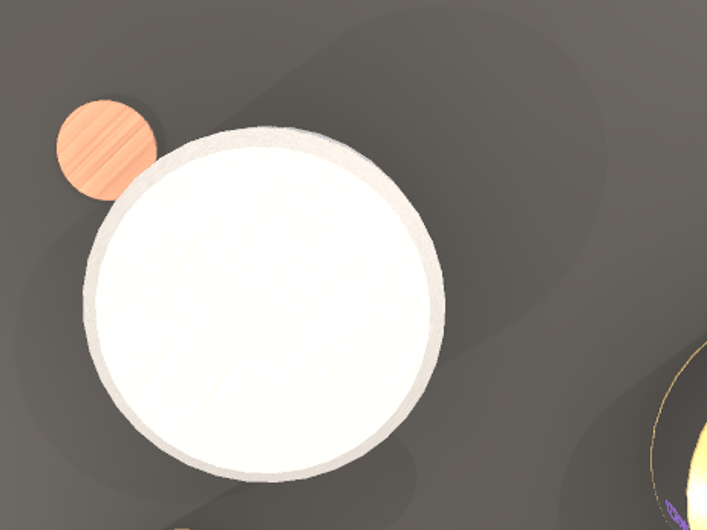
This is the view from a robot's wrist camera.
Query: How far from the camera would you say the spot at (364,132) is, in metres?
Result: ~0.237 m
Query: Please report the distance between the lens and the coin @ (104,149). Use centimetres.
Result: ~23.4 cm
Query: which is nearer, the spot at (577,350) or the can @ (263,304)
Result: The can @ (263,304)
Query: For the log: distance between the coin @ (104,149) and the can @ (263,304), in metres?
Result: ~0.064 m
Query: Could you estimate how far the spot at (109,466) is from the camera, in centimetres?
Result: ~25.0 cm
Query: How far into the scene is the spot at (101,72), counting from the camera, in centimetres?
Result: ~23.3 cm
